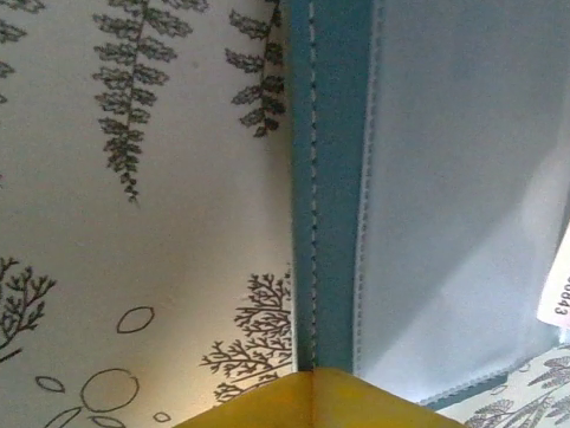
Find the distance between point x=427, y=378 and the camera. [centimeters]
Around 10.6 cm.

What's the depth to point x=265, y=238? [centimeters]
It's roughly 8.2 cm from the lens.

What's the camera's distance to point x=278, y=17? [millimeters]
It's about 71 mm away.

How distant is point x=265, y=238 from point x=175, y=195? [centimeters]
About 1.8 cm, straight-line.

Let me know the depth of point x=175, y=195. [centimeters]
That's 7.3 cm.

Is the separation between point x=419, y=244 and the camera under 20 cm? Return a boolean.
True

